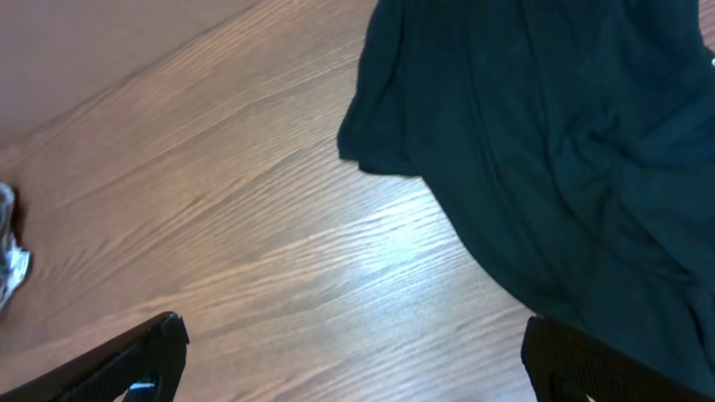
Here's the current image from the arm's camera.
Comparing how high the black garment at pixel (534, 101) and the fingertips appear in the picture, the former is higher.
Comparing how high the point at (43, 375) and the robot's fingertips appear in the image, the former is lower.
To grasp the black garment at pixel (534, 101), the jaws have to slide right.
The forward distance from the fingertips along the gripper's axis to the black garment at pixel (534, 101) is 361 millimeters.
